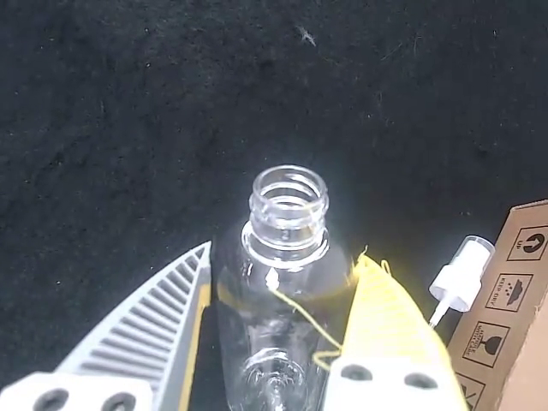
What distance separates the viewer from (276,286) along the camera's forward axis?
0.369 feet

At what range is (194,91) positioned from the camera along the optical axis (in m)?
0.225

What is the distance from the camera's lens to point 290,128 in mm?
231

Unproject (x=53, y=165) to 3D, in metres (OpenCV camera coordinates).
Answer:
(-0.111, -0.018, 0.206)

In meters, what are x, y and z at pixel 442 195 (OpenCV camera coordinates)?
(0.109, -0.003, 0.240)

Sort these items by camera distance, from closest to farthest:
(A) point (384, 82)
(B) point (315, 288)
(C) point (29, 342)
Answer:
(B) point (315, 288) < (C) point (29, 342) < (A) point (384, 82)

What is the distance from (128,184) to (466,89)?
219mm

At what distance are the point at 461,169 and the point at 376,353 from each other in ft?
0.632

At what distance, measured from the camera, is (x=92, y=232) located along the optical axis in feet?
0.669

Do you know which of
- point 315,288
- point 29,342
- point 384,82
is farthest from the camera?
point 384,82

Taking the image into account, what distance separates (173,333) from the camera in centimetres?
9.4

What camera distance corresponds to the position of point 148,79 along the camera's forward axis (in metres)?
0.222

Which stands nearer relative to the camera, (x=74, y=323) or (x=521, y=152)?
(x=74, y=323)

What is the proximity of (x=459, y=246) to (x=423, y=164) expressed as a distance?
0.054 metres

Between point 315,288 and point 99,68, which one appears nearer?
point 315,288

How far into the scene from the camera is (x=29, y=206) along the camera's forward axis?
7.93 inches

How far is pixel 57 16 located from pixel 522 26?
0.992 ft

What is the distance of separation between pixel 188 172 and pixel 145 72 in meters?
0.063

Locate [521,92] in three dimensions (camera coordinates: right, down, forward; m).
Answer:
(0.173, -0.072, 0.262)

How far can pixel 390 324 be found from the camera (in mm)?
98

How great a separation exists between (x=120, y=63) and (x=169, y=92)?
0.032m

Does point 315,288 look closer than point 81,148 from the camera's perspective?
Yes

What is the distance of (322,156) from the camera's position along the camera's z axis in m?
0.231
